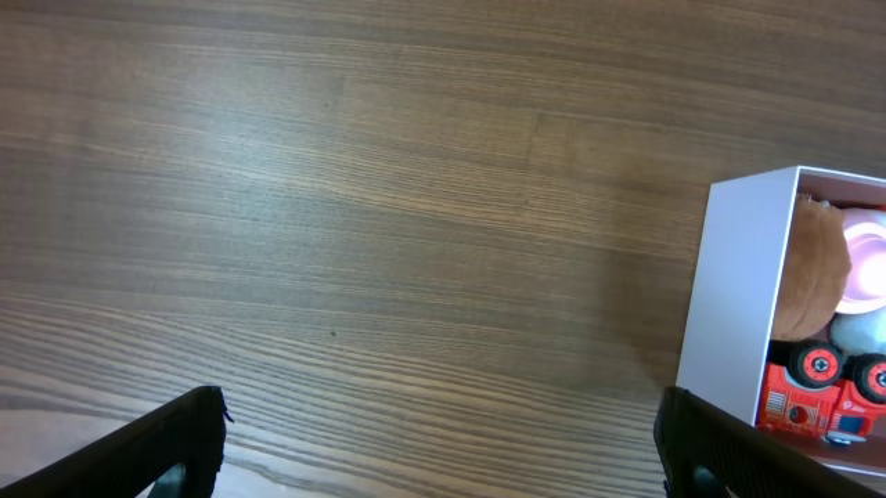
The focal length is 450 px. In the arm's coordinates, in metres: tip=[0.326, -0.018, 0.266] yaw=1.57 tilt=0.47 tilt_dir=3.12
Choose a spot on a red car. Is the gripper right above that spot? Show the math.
Red car: pixel (823, 399)
Where the gripper would land: (438, 294)
Offset right in the image ≈ 0.277 m
Offset up in the image ≈ -0.069 m
Image right, in the arm's axes = (cos(yaw), sin(yaw)) = (cos(1.57), sin(1.57)) = (0.001, 1.000)
Image up, in the arm's axes = (-sin(yaw), cos(yaw)) = (-1.000, 0.001)
Move = offset right × image right + offset up × image up = 0.277 × (0.001, 1.000) + (-0.069) × (-1.000, 0.001) = (0.069, 0.277) m
Goal = tip + move = (0.326, -0.018) + (0.069, 0.277) = (0.395, 0.259) m
Length of the move = √(0.069² + 0.277²) = 0.285 m
Lined up (within 0.02 m)? 0.285 ≥ 0.02, so no
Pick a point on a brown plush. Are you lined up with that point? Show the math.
Brown plush: pixel (817, 260)
Where the gripper would land: (438, 294)
Offset right in the image ≈ 0.249 m
Offset up in the image ≈ 0.031 m
Image right, in the arm's axes = (cos(yaw), sin(yaw)) = (cos(1.57), sin(1.57)) = (0.001, 1.000)
Image up, in the arm's axes = (-sin(yaw), cos(yaw)) = (-1.000, 0.001)
Move = offset right × image right + offset up × image up = 0.249 × (0.001, 1.000) + 0.031 × (-1.000, 0.001) = (-0.031, 0.249) m
Goal = tip + move = (0.326, -0.018) + (-0.031, 0.249) = (0.295, 0.231) m
Length of the move = √((-0.031)² + 0.249²) = 0.251 m
Lined up (within 0.02 m)? 0.251 ≥ 0.02, so no
